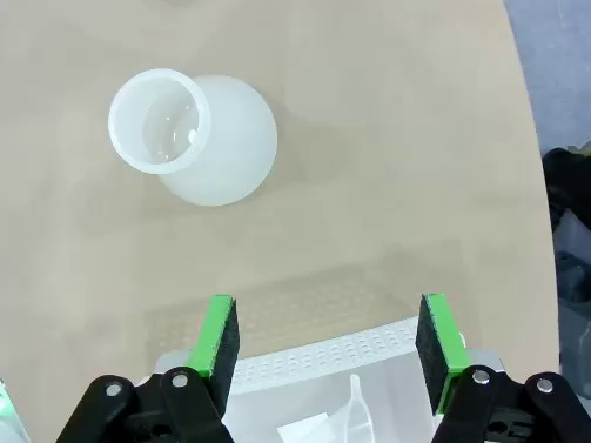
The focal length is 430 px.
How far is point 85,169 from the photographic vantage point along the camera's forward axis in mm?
345

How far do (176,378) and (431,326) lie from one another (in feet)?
0.259

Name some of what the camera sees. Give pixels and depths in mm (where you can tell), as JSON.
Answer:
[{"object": "clear funnel", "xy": [363, 416]}, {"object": "frosted conical flask", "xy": [199, 140], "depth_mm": 184}]

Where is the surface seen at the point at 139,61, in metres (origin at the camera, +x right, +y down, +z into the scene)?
(-0.137, -0.137, 0.335)

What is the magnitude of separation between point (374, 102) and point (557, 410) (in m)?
0.302

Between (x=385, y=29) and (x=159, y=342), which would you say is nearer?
(x=385, y=29)

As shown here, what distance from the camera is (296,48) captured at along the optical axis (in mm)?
338

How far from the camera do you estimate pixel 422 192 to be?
1.166ft

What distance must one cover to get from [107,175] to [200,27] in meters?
0.151

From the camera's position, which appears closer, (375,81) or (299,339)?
(375,81)

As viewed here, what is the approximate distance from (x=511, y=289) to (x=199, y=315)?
0.292m

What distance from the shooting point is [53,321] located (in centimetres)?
36.0

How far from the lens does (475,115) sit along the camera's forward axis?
34.8 cm

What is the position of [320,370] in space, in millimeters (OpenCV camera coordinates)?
(17, 110, 301)

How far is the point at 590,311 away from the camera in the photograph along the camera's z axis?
0.916 metres

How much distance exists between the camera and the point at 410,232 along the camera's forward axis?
1.179ft

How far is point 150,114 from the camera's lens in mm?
186
